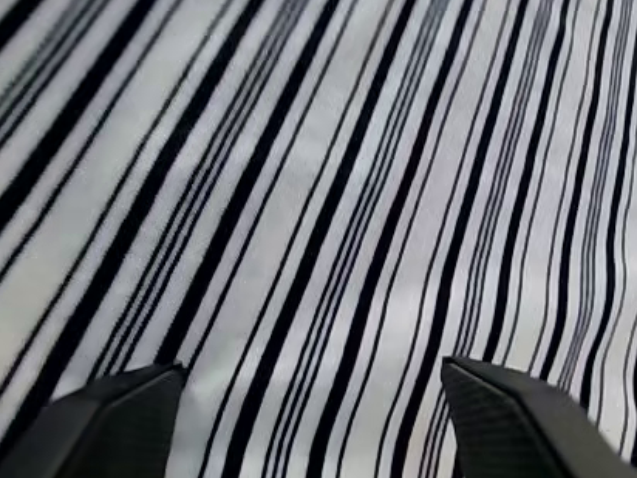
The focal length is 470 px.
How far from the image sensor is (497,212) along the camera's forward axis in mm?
162

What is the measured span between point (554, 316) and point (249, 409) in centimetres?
11.2

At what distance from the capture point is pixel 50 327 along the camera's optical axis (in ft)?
0.315

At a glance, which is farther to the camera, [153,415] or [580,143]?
[580,143]

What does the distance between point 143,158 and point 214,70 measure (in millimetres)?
32

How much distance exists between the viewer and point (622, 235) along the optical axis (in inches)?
7.38

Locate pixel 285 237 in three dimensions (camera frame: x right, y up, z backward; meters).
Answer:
(-0.009, 0.000, -0.125)

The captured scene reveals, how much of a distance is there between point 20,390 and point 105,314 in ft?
0.070

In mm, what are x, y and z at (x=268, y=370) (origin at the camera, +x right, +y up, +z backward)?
(-12, -32, -112)

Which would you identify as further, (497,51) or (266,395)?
(497,51)

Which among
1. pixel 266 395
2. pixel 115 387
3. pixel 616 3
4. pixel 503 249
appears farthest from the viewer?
pixel 616 3

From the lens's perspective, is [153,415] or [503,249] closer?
[153,415]

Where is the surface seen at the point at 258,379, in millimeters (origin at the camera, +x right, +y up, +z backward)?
(-15, -34, -111)

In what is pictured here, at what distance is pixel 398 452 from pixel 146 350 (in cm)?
7.0

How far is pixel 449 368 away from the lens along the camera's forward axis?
0.089m

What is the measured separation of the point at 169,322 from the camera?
10.7cm

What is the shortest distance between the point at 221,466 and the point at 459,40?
0.161 m

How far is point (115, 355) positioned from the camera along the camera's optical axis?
10.0cm

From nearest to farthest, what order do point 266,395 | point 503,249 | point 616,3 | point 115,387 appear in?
1. point 115,387
2. point 266,395
3. point 503,249
4. point 616,3

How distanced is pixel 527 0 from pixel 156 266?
7.07 inches

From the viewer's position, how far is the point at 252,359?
11.2 centimetres

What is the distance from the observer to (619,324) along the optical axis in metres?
0.173

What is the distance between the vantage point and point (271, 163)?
0.130 m
